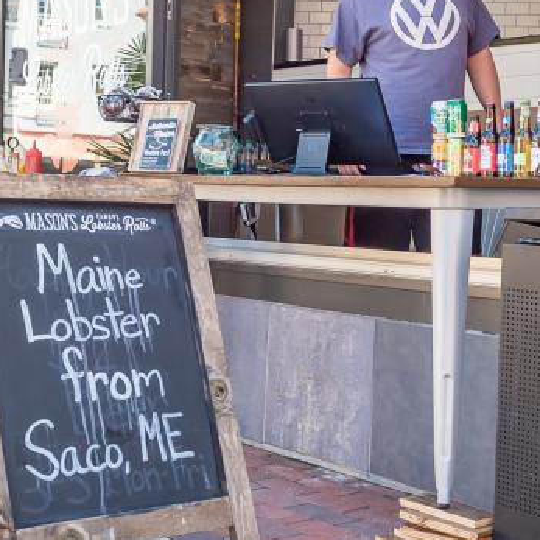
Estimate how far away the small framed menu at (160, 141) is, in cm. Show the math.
Opposite edges: (160, 100), (160, 173)
Actual span ≈ 26.7 cm
Span in pixels = 173 - 100 = 73 px
Focal length ≈ 1190 px
Depth = focal length * actual span / span in pixels = 1190 * 26.7 / 73 = 435.2 cm
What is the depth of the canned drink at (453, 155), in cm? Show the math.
Opposite edges: (454, 133), (454, 177)
Actual span ≈ 13.3 cm
Span in pixels = 177 - 133 = 44 px
Depth = focal length * actual span / span in pixels = 1190 * 13.3 / 44 = 359.7 cm
